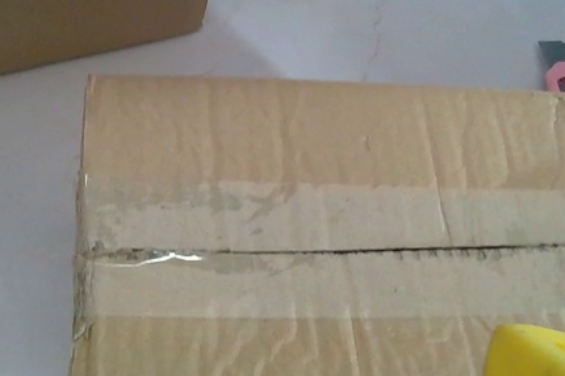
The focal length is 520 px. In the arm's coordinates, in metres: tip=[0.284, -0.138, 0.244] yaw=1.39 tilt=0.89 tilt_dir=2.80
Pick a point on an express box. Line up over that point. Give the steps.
Express box: pixel (347, 267)
Spot straight below the gripper: (184, 369)
Offset right in the image ≈ 0.053 m
Offset up in the image ≈ 0.032 m
Image right, in the arm's axes = (cos(yaw), sin(yaw)) = (cos(1.39), sin(1.39)) = (0.180, 0.984)
Image up, in the arm's axes = (-sin(yaw), cos(yaw)) = (-0.984, 0.180)
Move = offset right × image right + offset up × image up = 0.053 × (0.180, 0.984) + 0.032 × (-0.984, 0.180) = (-0.022, 0.058) m
New position = tip + move = (0.284, -0.138) + (-0.022, 0.058) = (0.262, -0.080) m
Length of the move = √((-0.022)² + 0.058²) = 0.062 m
Lined up before the move (within 0.02 m)? 0.062 ≥ 0.02, so no
